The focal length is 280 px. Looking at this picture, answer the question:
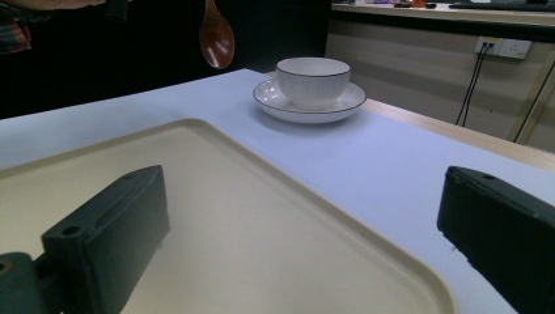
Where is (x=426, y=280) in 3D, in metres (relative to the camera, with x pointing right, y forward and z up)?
(0.104, 0.196, -0.086)

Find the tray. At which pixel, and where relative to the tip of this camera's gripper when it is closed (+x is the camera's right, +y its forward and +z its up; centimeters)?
(229, 215), offset (-5.1, 14.6, -4.4)

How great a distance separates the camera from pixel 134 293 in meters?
0.195

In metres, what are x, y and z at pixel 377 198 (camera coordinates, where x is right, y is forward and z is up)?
(0.100, 0.281, -0.040)

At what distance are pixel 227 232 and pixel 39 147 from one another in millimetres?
311

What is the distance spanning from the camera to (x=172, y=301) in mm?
191

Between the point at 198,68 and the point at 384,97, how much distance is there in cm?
103.1

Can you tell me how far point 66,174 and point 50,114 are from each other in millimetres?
219

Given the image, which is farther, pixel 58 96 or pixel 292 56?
pixel 292 56

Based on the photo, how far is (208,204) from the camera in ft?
0.887

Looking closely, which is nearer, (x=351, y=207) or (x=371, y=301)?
(x=371, y=301)

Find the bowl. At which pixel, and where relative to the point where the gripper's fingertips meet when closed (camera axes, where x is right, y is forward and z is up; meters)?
[313, 81], offset (0.042, 0.280, 0.113)

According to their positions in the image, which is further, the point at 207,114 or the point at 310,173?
the point at 207,114

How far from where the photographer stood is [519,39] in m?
1.066

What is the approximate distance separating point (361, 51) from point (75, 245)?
1630 mm

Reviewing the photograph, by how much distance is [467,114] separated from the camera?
1.287 metres

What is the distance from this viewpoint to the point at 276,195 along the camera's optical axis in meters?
0.281

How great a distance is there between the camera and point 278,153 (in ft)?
1.166

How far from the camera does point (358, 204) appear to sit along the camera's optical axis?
0.894 ft
